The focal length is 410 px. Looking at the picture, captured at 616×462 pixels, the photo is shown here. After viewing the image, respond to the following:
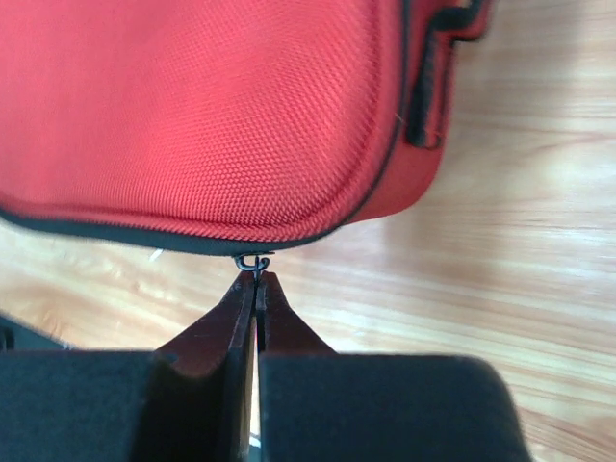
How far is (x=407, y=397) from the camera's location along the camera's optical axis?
32 mm

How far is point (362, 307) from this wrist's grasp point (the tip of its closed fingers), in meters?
0.08

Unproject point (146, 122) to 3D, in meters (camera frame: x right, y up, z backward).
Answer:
(-0.053, 0.035, -0.131)

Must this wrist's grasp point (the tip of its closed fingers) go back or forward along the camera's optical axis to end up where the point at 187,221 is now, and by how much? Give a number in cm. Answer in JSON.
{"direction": "back", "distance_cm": 2.8}

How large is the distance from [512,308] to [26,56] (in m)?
0.23

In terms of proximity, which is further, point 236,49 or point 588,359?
point 588,359

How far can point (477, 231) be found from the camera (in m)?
0.18

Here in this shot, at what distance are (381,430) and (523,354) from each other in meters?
0.18

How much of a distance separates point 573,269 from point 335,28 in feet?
0.44

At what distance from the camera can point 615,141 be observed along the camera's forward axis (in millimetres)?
159

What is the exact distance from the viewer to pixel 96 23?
0.14 meters

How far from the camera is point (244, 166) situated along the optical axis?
0.11 metres

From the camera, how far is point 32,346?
0.37 meters

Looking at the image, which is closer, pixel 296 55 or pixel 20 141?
pixel 296 55

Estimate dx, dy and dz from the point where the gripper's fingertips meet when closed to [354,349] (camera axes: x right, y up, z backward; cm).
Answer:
(4.2, -4.3, -6.9)

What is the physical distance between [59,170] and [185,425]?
144 mm

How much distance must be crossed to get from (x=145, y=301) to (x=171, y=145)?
0.20 meters

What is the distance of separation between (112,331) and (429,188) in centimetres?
25.8

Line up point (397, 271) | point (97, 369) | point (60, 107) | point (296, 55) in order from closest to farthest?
point (97, 369), point (296, 55), point (60, 107), point (397, 271)

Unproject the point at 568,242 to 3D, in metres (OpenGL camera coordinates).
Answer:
(0.101, -0.004, -0.169)

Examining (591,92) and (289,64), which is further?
(591,92)

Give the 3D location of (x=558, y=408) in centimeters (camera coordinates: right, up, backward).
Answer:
(10.3, -7.3, -17.7)

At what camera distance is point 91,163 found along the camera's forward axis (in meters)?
0.14

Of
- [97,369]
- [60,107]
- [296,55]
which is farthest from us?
[60,107]

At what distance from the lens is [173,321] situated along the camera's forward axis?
0.907 ft

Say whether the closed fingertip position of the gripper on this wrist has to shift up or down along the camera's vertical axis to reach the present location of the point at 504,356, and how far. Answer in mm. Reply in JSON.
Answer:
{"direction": "down", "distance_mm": 35}

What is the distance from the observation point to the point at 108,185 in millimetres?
139
